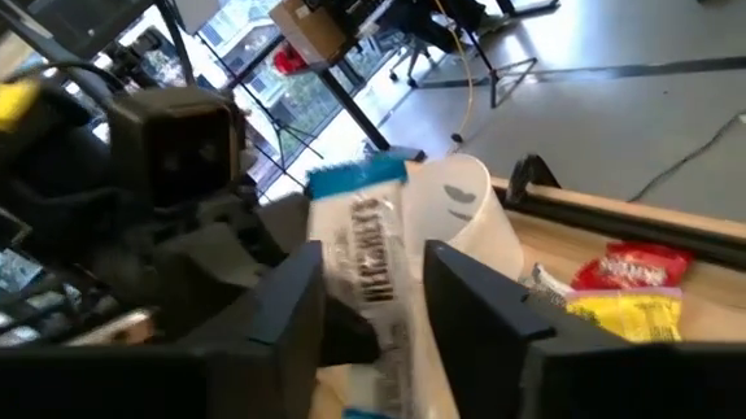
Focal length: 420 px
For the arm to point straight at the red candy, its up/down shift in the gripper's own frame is 136 mm down.
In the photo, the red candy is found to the right of the gripper.
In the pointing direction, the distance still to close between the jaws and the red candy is 220 mm.
